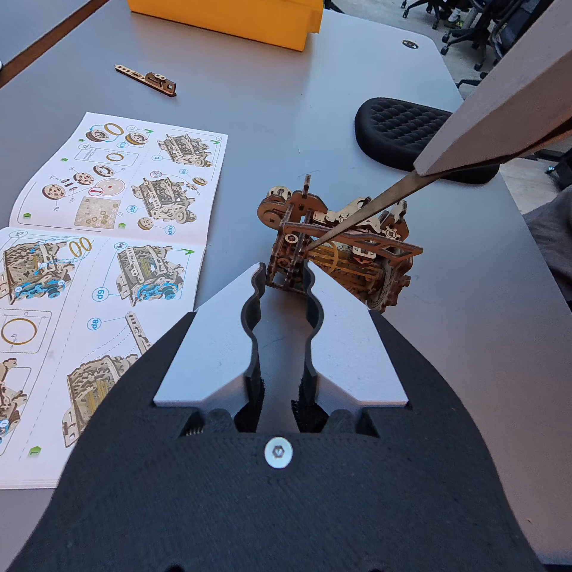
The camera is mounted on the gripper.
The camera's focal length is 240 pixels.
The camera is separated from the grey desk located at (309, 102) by 32.4 centimetres.
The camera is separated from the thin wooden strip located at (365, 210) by 10.8 centimetres.
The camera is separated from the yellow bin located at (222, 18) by 35.9 centimetres.
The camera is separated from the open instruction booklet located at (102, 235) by 18.6 centimetres.
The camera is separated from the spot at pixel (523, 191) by 165.3 centimetres.
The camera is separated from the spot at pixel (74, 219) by 18.5 centimetres.
